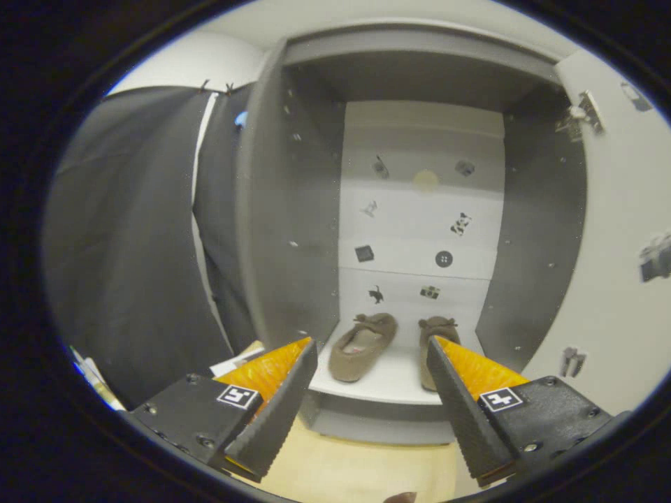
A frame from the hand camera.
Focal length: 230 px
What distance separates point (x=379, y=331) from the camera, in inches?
15.6 inches.

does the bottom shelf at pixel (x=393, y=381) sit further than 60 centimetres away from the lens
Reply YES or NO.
NO.

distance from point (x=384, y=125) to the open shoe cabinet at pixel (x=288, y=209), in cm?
31.1 centimetres.

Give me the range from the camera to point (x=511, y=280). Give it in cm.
30.9 centimetres.

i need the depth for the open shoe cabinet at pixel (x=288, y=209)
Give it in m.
0.289 metres.

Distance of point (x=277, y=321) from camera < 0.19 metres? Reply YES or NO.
NO.

